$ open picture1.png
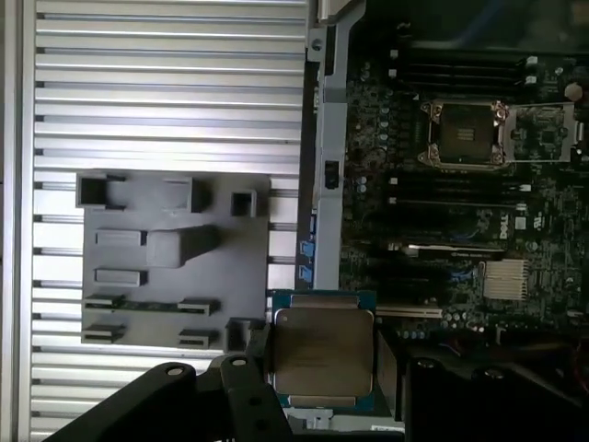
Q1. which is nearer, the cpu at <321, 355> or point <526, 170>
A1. the cpu at <321, 355>

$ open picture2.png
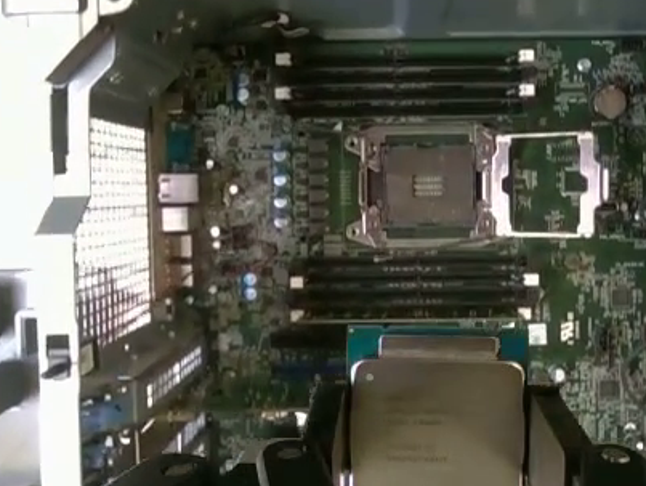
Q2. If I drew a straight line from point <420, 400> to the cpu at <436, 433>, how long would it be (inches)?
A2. about 0.4 inches

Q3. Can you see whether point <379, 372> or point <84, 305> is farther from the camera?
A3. point <84, 305>

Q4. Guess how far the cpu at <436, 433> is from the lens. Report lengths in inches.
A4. about 6.2 inches

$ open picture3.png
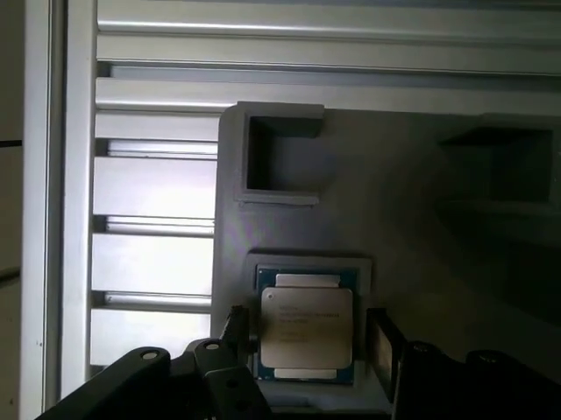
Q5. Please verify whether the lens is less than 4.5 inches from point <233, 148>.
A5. no

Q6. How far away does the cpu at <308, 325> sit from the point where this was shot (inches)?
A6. about 6.2 inches

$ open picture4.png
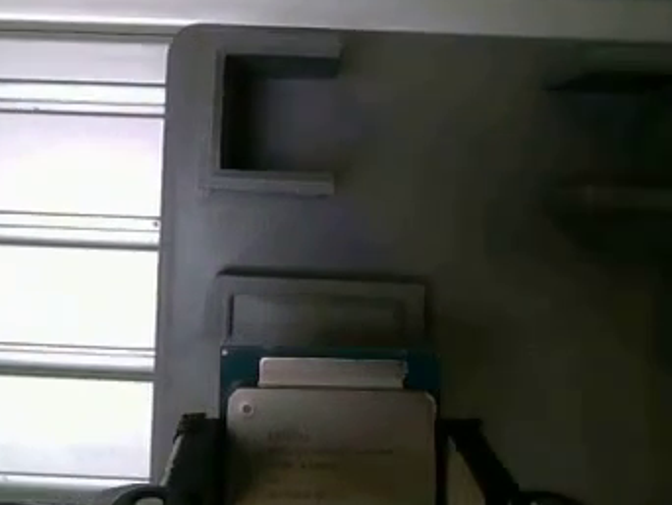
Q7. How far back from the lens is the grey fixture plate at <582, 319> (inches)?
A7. about 9.2 inches

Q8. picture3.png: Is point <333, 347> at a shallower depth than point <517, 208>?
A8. no

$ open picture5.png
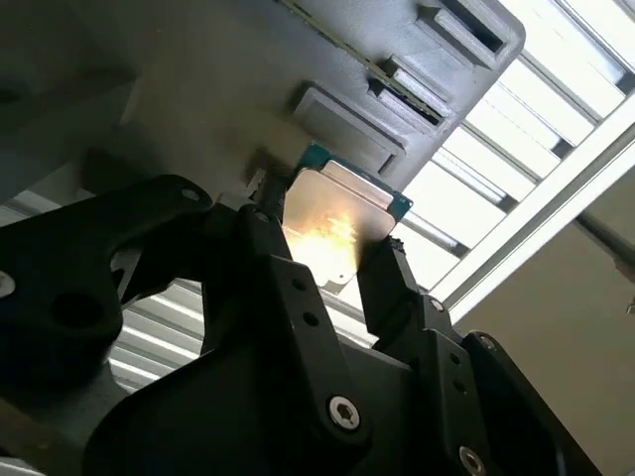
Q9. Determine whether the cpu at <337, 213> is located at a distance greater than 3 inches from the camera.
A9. yes

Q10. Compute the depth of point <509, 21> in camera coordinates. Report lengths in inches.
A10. about 6.4 inches

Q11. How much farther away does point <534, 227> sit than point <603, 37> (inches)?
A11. about 2.2 inches

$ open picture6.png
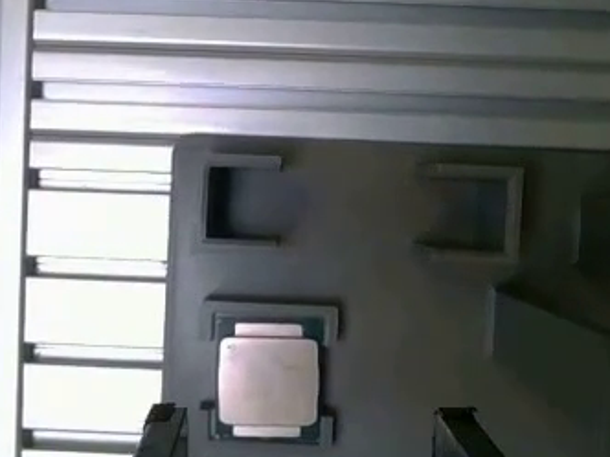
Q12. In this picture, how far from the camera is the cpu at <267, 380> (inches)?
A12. about 12.1 inches

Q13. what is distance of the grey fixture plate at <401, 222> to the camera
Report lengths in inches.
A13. about 12.7 inches

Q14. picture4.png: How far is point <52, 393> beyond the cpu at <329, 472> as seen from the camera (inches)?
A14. about 2.8 inches

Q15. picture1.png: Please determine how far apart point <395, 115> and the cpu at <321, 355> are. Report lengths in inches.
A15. about 12.5 inches

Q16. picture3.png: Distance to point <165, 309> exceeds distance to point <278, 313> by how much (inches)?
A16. about 0.9 inches

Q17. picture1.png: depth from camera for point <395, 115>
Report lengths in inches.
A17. about 15.8 inches

